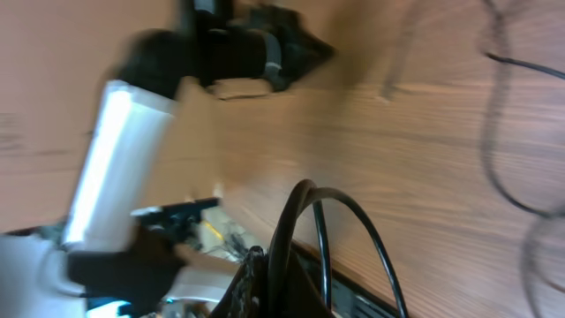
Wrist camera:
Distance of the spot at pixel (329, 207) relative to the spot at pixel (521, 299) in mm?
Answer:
317 mm
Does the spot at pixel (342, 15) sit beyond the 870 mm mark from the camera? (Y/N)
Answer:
N
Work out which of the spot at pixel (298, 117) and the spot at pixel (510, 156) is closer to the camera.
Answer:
the spot at pixel (510, 156)
